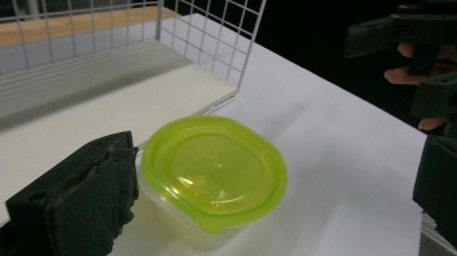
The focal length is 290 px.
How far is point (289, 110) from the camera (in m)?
0.415
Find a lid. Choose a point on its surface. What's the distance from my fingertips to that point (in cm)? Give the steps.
Where the fingertips would meet: pixel (274, 151), depth ≈ 11.2 cm
Lid: pixel (214, 167), depth ≈ 21.5 cm
Ahead = object depth - fingertip depth = 21.5 - 11.2 = 10.3 cm
Right of the fingertips ≈ -3.5 cm
Down from the fingertips ≈ 1.8 cm
Total distance = √(ahead² + right² + down²) = √(10.3² + (-3.5)² + 1.8²) = 11.0 cm
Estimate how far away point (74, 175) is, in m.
0.061
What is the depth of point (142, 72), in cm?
35.5
